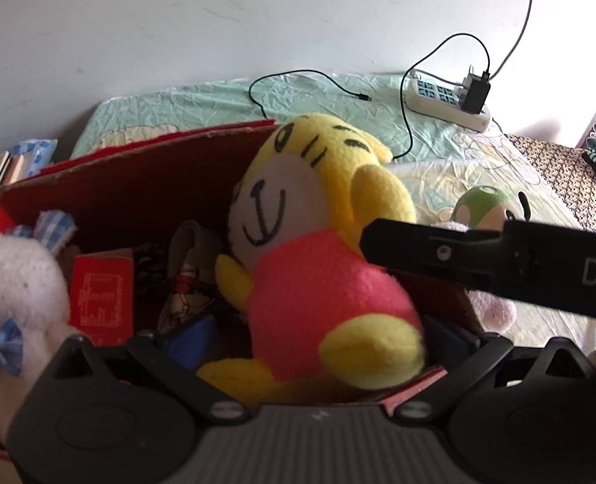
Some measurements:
Q1. What is the depth value of the point at (185, 55) (cm)?
A1. 48.2 cm.

Q2. Check whether the point at (388, 345) lies at a greater depth than the point at (182, 393). Yes or no?
A2. Yes.

Q3. What's the range from the camera to the point at (545, 60) (cm)?
A3. 60.9 cm.

Q4. How far into the scene is the point at (62, 148), counting from the camera (cm)?
A4. 52.4 cm.

Q5. From this vantage point, how far off is the point at (452, 259) (cm)?
A5. 9.0 cm.

Q6. How far does the point at (298, 147) lie from the point of view of this shot (cm)?
A6. 16.3 cm.

